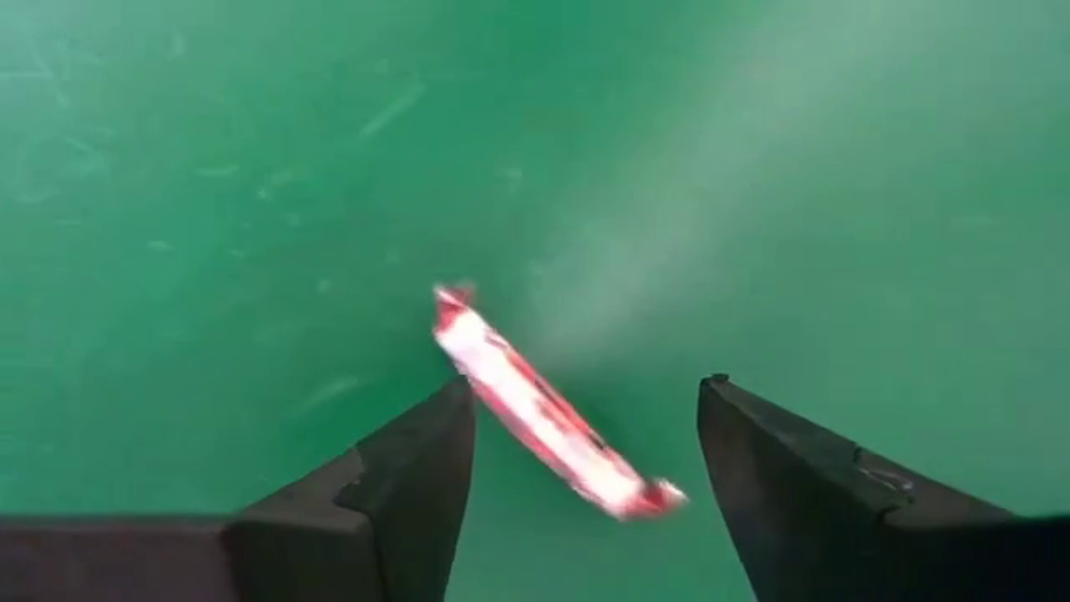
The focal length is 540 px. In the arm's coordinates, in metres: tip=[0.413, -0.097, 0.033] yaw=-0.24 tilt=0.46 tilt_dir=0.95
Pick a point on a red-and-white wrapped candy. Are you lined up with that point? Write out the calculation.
Red-and-white wrapped candy: at (544, 407)
Spot straight below the gripper: (561, 391)
Offset right in the picture ≈ -0.005 m
Offset up in the picture ≈ -0.004 m
Picture right, in the arm's axes = (cos(yaw), sin(yaw)) = (cos(-0.24), sin(-0.24)) = (0.971, -0.238)
Picture up, in the arm's axes = (-sin(yaw), cos(yaw)) = (0.238, 0.971)
Move = offset right × picture right + offset up × picture up = -0.005 × (0.971, -0.238) + (-0.004) × (0.238, 0.971) = (-0.006, -0.003) m
New position = tip + move = (0.413, -0.097) + (-0.006, -0.003) = (0.407, -0.100) m
Distance to move = √((-0.006)² + (-0.003)²) = 0.007 m
Lined up (within 0.02 m)? 0.007 < 0.02, so yes
